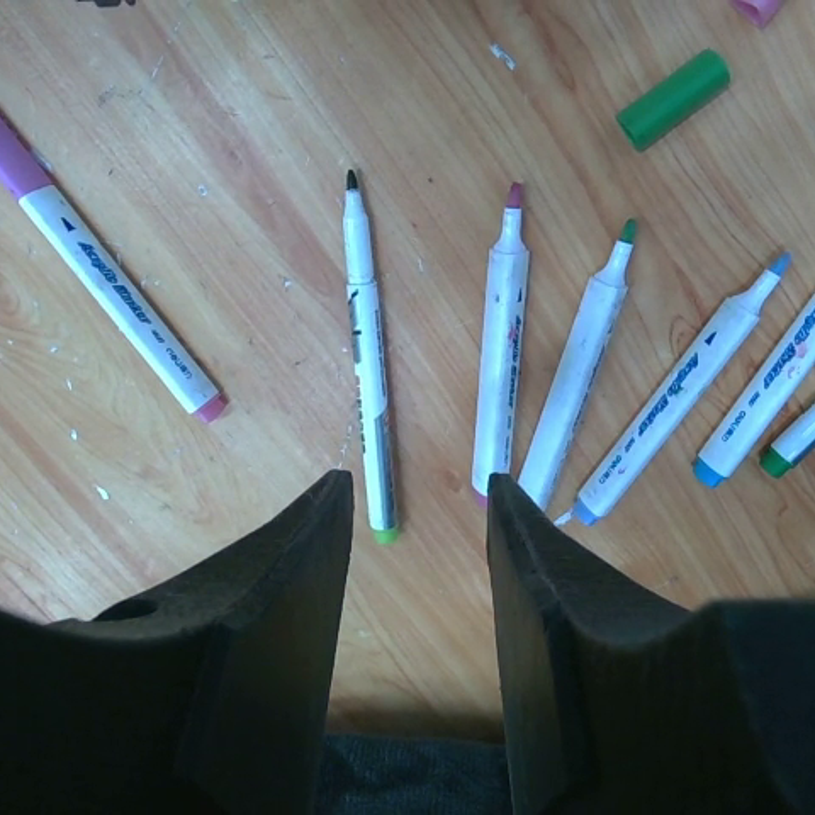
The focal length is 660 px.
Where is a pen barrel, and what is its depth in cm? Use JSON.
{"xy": [50, 211], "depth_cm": 21.1}
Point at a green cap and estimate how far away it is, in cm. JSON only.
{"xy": [702, 77], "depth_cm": 18.3}
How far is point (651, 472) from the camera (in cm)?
24.2
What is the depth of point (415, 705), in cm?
29.6
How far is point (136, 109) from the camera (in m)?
0.206
